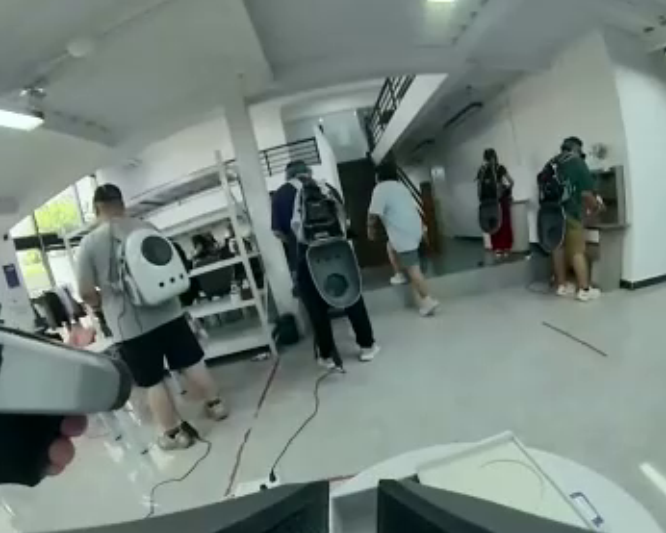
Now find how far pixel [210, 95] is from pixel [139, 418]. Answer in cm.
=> 344.3 centimetres.
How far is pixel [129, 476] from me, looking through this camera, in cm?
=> 142.8 centimetres.
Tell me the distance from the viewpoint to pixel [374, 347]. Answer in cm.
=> 229.7 centimetres.
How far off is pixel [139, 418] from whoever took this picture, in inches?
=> 85.8 inches.
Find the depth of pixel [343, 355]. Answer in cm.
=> 251.1 centimetres.
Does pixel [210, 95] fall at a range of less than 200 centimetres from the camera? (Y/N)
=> N.
